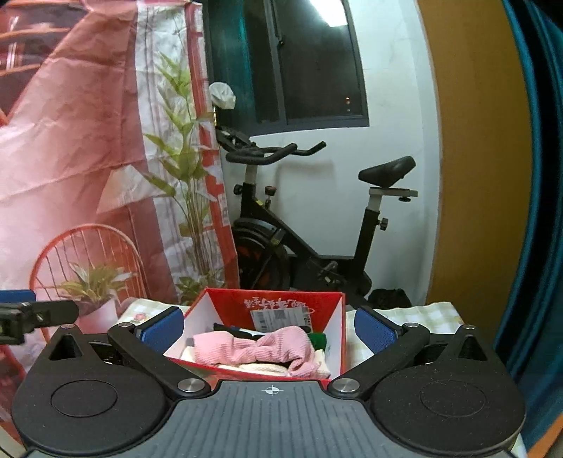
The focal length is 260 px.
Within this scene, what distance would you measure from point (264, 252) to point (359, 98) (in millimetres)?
982

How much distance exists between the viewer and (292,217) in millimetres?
1501

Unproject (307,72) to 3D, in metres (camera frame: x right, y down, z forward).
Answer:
(0.217, -1.008, 1.270)

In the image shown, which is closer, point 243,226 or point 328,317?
point 328,317

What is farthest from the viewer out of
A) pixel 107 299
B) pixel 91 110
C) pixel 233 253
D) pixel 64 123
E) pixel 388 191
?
pixel 233 253

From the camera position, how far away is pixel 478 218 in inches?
21.89

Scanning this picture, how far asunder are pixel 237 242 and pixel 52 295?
3.134 ft

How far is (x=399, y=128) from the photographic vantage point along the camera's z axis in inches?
42.24

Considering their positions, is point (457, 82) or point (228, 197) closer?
point (457, 82)

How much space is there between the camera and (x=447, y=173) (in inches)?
22.32

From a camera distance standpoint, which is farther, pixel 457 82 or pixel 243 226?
pixel 243 226

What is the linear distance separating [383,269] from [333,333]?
1.049 meters

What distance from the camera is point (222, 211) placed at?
46.19 inches

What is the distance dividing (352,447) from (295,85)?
163.3 cm

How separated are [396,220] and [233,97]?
121.1 centimetres

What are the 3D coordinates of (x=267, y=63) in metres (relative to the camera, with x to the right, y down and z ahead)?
(-0.015, -1.154, 1.372)

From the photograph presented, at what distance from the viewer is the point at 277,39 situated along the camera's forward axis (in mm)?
1244

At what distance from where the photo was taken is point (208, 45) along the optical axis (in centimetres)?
147.9

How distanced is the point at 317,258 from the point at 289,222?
517mm

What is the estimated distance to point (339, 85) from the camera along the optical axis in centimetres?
121.9

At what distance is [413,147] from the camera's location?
1.073 metres

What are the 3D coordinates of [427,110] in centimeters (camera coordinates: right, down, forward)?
(66.5, -57.5, 84.9)

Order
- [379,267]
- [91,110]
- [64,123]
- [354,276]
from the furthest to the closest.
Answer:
[379,267] > [354,276] > [91,110] > [64,123]
